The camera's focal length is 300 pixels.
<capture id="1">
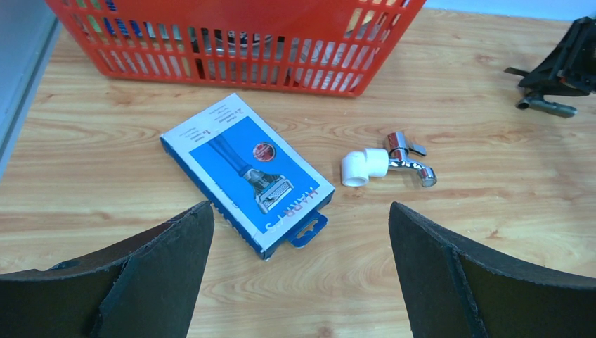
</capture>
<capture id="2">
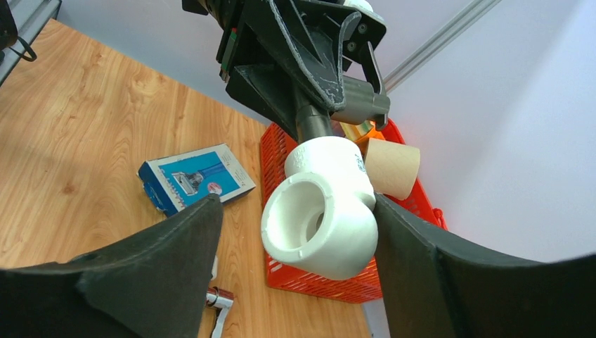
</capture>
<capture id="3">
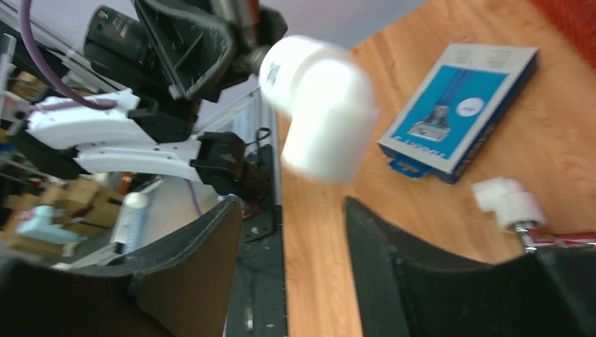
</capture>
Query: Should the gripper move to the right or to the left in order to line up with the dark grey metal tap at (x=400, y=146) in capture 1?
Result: Right
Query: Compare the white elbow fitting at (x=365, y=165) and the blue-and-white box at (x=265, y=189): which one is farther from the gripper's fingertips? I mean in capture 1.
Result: The white elbow fitting
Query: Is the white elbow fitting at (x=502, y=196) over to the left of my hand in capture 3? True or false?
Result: False
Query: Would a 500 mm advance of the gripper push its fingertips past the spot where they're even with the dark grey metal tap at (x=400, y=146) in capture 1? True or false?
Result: True
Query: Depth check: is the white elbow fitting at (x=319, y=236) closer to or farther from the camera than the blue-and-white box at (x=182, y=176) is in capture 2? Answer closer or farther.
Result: Closer
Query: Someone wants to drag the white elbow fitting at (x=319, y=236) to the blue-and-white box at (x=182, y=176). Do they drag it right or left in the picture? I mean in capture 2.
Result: Left
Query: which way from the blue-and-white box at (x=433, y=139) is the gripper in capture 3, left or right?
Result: Left
